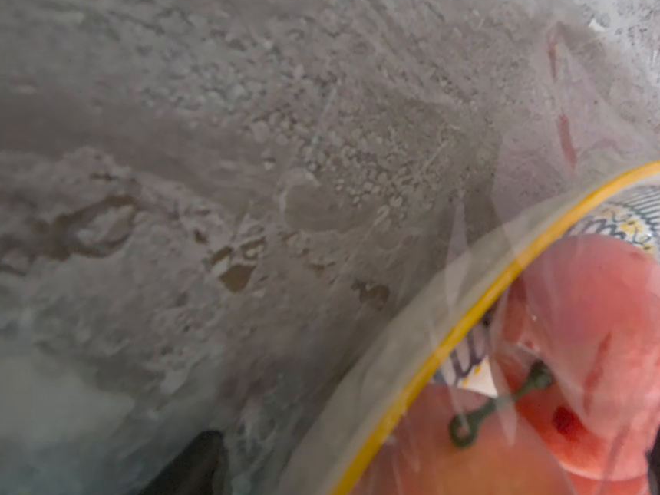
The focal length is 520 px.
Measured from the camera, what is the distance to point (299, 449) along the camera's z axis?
11.9 centimetres

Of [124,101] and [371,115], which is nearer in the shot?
[124,101]

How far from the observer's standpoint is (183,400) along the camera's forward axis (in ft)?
0.34

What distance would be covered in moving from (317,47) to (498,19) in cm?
4.7

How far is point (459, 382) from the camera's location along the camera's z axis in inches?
4.05

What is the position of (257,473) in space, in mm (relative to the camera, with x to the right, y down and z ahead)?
(-13, 42, 121)

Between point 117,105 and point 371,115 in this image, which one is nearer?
point 117,105

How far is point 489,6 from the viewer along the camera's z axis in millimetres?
105

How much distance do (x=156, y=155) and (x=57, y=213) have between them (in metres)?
0.01

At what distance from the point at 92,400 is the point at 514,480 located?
0.07 metres

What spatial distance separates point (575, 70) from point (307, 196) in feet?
0.28

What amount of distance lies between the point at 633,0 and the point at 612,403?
0.11 m

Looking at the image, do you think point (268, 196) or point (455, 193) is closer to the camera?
point (268, 196)

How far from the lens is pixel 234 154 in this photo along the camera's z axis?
3.52 inches

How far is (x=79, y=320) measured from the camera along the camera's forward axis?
8.8 cm

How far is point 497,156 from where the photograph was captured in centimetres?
12.5

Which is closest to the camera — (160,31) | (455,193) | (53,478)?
(160,31)

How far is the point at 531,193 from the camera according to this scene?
5.48 inches

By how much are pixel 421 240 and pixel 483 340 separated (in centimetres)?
2.7

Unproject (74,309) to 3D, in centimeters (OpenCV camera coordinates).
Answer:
(-3.5, 0.7, 8.7)

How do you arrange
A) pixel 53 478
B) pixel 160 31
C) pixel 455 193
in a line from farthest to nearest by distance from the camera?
pixel 455 193 → pixel 53 478 → pixel 160 31

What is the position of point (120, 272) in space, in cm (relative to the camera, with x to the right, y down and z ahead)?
(-3.0, 0.3, 8.8)

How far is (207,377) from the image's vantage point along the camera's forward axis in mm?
105
